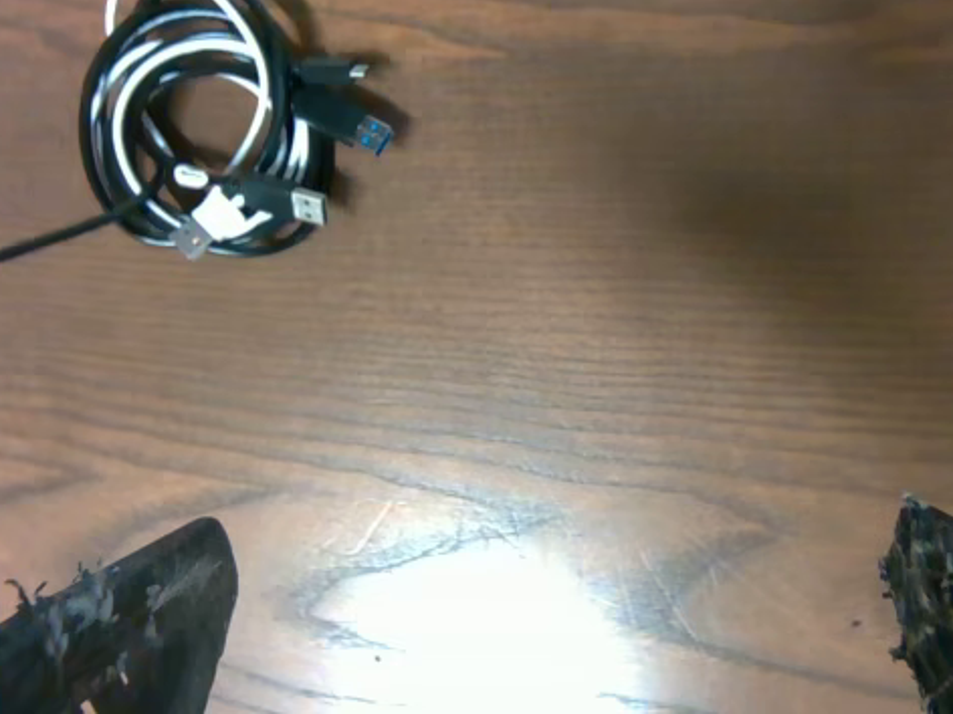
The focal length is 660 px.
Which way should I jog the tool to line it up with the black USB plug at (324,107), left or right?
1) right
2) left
2
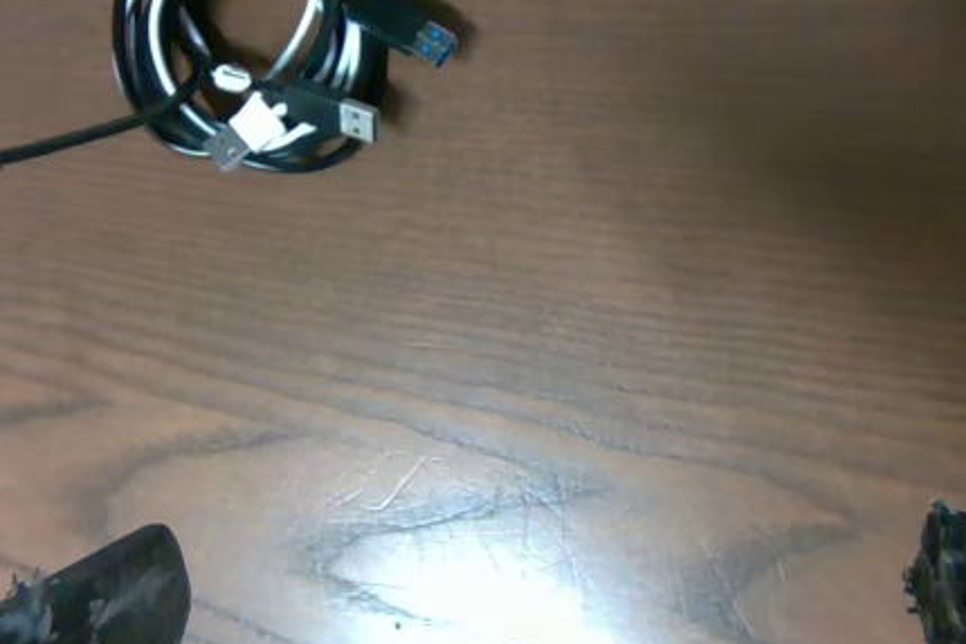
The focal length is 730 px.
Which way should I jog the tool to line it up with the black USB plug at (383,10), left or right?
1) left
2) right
1
